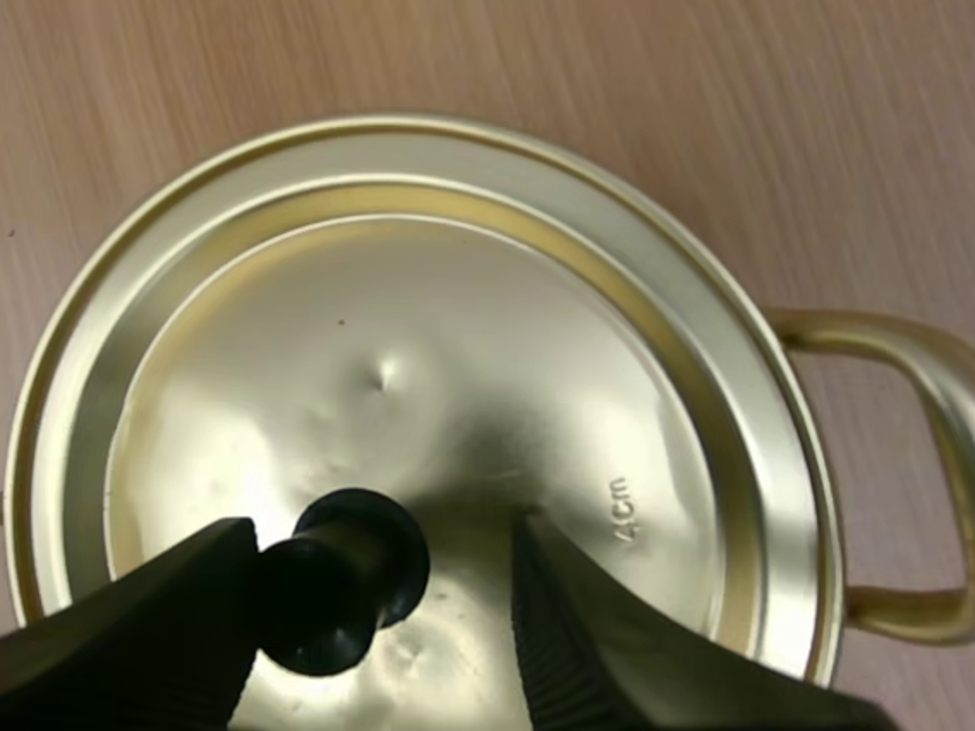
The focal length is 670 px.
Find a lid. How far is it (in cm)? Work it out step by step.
Location: (433, 313)
Edges: (12, 449), (816, 449)
Apparent size = 816 - 12 = 804 px
True size ~ 15.7 cm
Distance from the camera = focal length * true size / apparent size = 670 * 15.7 / 804 = 13.1 cm
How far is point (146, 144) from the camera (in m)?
0.22
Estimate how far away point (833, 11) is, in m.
0.17
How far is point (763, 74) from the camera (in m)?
0.17
